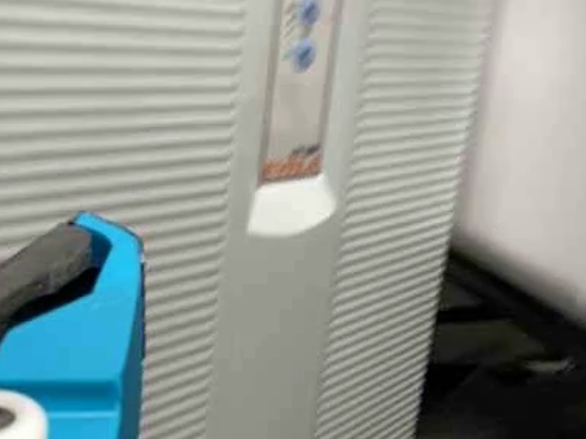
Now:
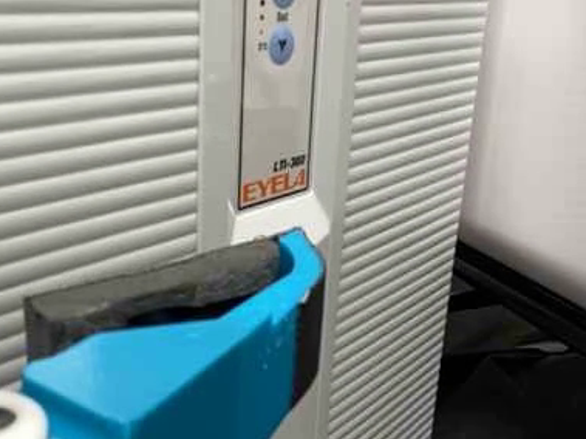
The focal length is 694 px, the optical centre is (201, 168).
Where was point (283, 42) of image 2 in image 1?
[305, 53]
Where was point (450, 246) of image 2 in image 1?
[442, 245]
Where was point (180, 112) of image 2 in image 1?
[222, 102]
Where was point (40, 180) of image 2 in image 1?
[116, 139]
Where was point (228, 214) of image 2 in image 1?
[252, 186]
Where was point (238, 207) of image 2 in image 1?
[261, 183]
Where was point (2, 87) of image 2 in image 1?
[96, 66]
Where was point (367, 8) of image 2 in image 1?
[376, 31]
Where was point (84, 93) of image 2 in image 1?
[152, 77]
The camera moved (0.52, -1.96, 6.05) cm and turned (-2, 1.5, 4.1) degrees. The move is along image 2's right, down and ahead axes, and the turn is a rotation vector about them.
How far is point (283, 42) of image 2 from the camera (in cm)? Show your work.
Same point in image 1: (305, 53)
Lens distortion: small
With the camera's turn undone = (305, 53) rotated by (2, -1.5, -4.1) degrees = (278, 22)
Parallax in y = 22 - 42 = -20 px
Pixels from centre = 22 - 168 = -146 px
Depth = (focal length · move down - pixels from centre · move ahead) / parallax = (694 · (-1.96) - (-146) · 6.05) / (-20) = (-1360.24 - (-883.3)) / (-20) = -476.94 / (-20) = 23.8 cm
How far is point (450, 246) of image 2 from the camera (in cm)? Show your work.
Same point in image 1: (442, 245)
Lens distortion: small
With the camera's turn undone = (442, 245) rotated by (2, -1.5, -4.1) degrees = (425, 203)
Parallax in y = 203 - 246 = -43 px
Pixels from centre = 203 - 168 = 35 px
Depth = (focal length · move down - pixels from centre · move ahead) / parallax = (694 · (-1.96) - 35 · 6.05) / (-43) = (-1360.24 - 211.75) / (-43) = -1571.99 / (-43) = 36.6 cm
